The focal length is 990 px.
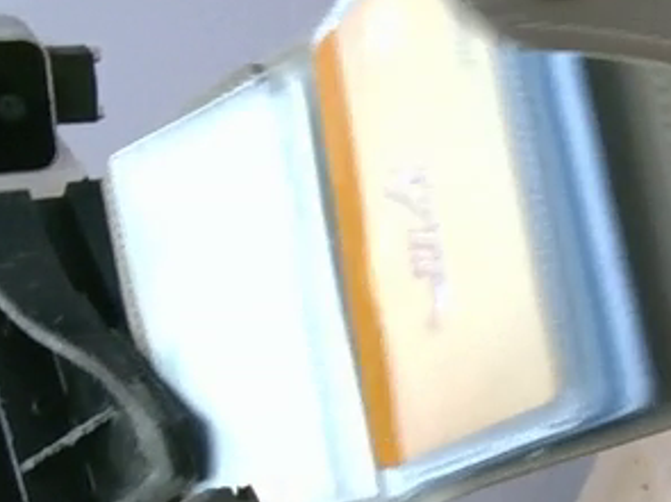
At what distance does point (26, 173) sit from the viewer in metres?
0.332

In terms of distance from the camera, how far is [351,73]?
184mm

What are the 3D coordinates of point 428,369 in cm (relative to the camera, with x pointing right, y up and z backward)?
(1.5, -1.9, -16.2)

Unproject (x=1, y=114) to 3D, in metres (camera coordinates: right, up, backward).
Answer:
(-0.094, 0.038, -0.323)

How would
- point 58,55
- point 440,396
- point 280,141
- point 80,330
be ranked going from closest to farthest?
point 440,396 < point 280,141 < point 80,330 < point 58,55

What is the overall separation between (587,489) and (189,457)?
1.735ft

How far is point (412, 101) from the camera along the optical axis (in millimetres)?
166

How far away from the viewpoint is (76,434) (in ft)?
0.847

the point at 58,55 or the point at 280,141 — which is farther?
the point at 58,55

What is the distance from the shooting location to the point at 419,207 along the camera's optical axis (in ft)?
0.538

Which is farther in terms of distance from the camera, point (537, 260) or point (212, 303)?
point (212, 303)

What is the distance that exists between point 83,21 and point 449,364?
57.2 centimetres

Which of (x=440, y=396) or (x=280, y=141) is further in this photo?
(x=280, y=141)

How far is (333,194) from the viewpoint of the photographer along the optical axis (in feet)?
0.619

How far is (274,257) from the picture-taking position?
20.4 centimetres

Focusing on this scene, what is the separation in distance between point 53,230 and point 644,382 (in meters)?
0.212

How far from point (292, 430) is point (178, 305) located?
0.048m

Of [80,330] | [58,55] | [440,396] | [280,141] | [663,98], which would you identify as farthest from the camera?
[58,55]

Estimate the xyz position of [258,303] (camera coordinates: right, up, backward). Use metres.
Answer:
(-0.015, -0.011, -0.208)

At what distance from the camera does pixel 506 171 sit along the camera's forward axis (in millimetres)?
144

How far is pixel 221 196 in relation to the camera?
0.218m

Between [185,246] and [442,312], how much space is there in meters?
0.085

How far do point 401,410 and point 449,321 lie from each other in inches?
0.84
